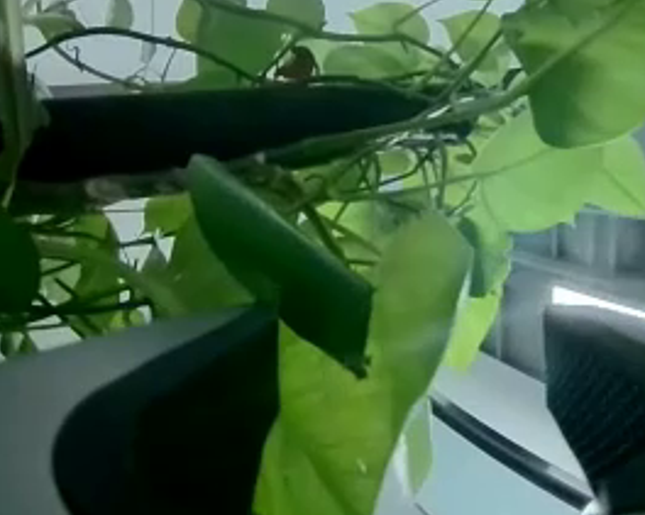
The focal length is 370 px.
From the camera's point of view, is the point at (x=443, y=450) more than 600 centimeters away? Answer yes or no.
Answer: No
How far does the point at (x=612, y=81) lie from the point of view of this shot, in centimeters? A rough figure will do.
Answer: The distance between the lens and the point at (x=612, y=81) is 15 centimeters.
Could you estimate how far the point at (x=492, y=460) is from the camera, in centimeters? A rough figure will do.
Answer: The estimated depth of the point at (x=492, y=460) from the camera is 264 centimeters.
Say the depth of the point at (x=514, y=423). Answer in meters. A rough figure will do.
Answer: The range from the camera to the point at (x=514, y=423) is 2.78 meters.
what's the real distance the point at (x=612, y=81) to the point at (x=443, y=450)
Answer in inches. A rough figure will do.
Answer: The Euclidean distance from the point at (x=612, y=81) to the point at (x=443, y=450) measures 129 inches.
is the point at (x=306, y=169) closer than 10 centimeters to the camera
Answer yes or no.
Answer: No
